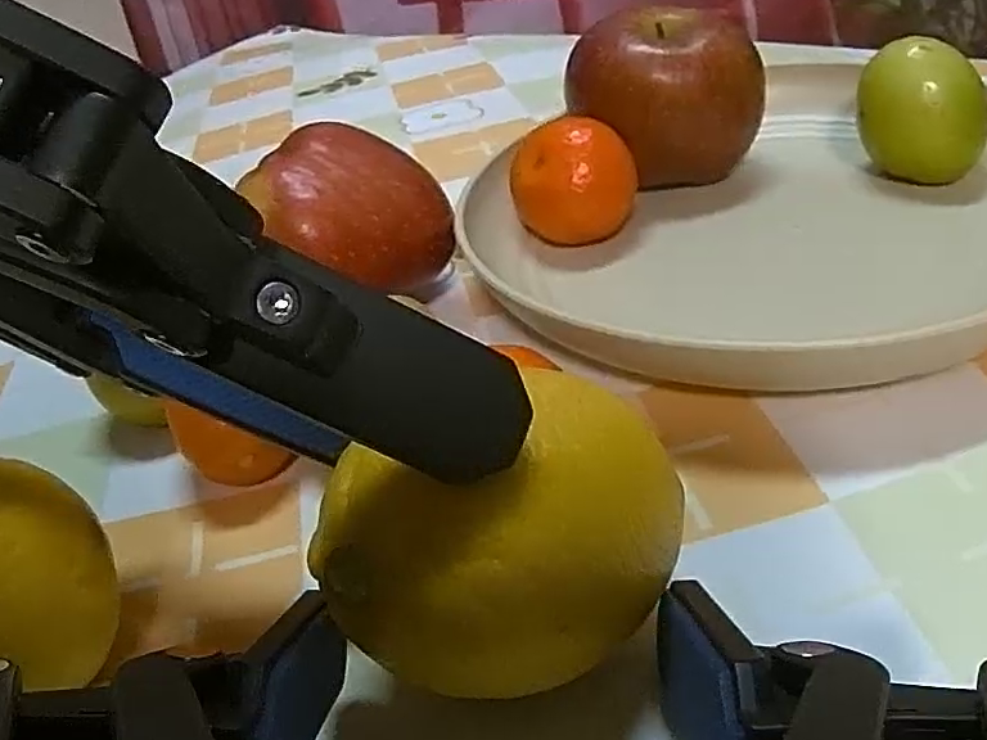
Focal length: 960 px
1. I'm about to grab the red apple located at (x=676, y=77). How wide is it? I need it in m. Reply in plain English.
Approximately 0.06 m.
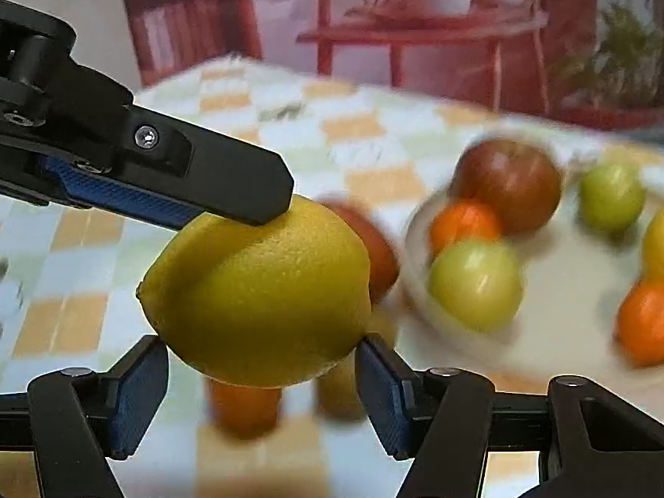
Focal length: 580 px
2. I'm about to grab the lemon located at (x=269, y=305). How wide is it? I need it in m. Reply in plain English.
Approximately 0.06 m.
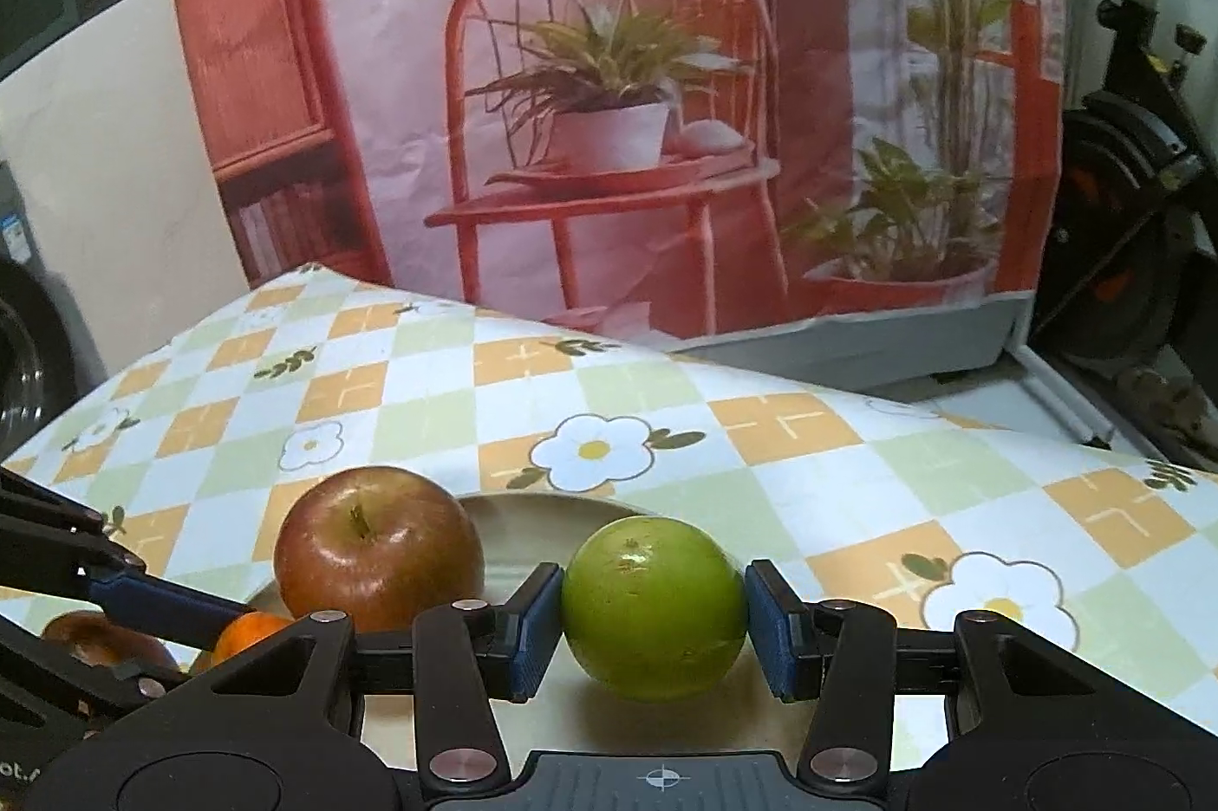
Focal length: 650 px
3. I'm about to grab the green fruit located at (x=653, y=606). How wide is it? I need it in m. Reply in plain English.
Approximately 0.04 m.
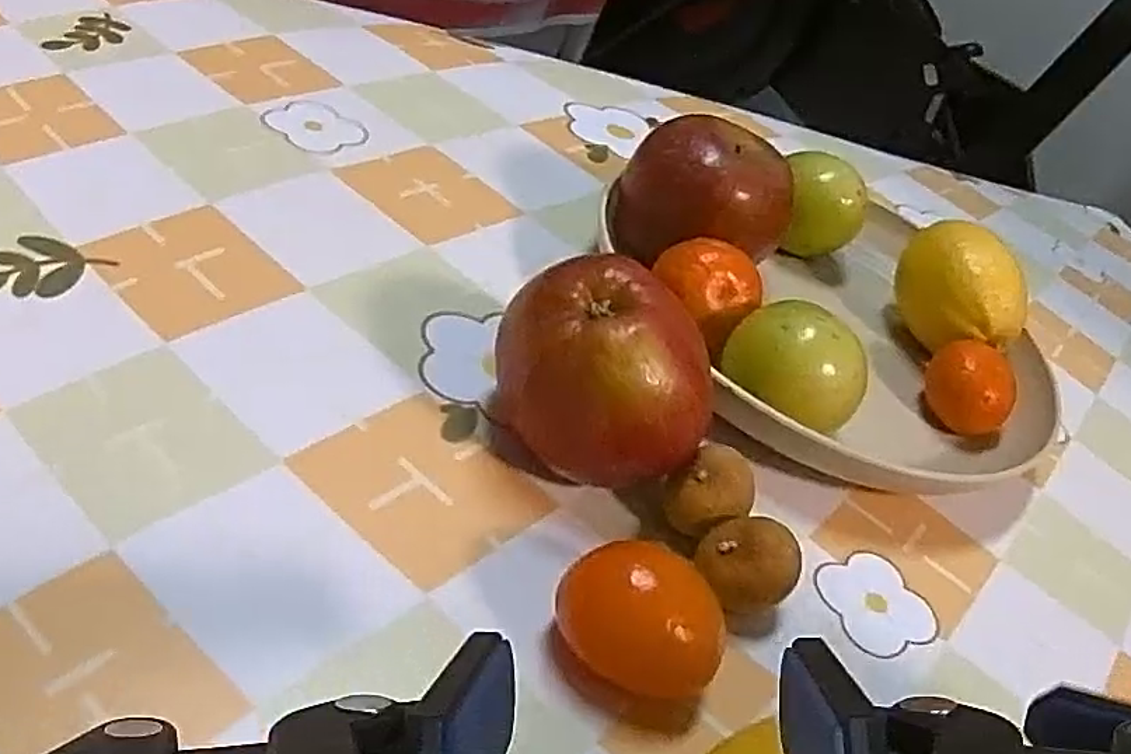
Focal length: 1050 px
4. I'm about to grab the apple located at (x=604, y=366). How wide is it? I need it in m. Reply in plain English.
Approximately 0.06 m.
